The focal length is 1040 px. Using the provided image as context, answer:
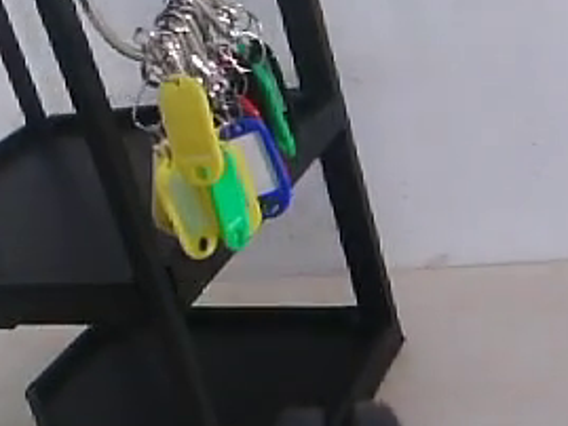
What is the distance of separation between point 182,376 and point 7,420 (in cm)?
31.5

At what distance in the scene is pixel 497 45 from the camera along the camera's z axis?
66.5 cm

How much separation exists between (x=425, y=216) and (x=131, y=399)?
0.24m

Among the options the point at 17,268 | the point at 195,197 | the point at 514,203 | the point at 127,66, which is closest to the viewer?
the point at 195,197

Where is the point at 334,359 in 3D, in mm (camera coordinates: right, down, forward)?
(32, 93, 662)

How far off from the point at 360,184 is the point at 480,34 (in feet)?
0.43

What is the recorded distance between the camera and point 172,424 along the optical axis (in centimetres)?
64.2

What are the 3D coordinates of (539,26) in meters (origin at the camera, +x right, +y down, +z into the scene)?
(0.161, -0.118, 0.649)

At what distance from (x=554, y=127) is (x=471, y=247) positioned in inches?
4.46

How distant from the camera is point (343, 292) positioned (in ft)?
2.51

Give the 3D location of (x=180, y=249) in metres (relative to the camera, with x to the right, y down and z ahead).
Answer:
(-0.045, 0.016, 0.458)

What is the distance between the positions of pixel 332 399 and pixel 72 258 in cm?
20.5

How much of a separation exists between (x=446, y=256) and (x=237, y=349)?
0.553 ft

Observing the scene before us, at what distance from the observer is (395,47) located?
69.1 centimetres

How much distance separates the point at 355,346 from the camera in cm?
66.7

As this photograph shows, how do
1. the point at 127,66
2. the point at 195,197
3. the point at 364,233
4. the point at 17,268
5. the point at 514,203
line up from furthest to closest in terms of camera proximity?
1. the point at 127,66
2. the point at 514,203
3. the point at 364,233
4. the point at 17,268
5. the point at 195,197

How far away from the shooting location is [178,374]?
18.35 inches

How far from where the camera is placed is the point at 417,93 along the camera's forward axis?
27.59 inches

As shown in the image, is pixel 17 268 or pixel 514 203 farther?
pixel 514 203

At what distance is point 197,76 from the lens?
440mm

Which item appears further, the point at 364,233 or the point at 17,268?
the point at 364,233

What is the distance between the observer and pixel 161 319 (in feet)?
1.48
